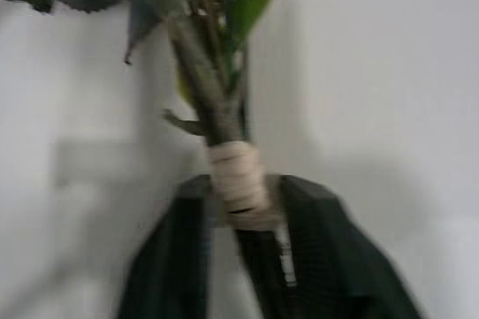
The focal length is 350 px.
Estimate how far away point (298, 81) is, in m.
0.122
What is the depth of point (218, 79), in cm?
9.2
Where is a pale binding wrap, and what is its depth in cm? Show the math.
Location: (237, 182)
Endpoints: (226, 142), (256, 229)
Size in pixels = √((256 − 226)² + (229 − 142)²) = 92 px
Real size ≈ 2.4 cm
Distance = focal length × real size / size in pixels = 350 × 2.4 / 92 = 9.1 cm
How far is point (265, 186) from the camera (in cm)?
11.2
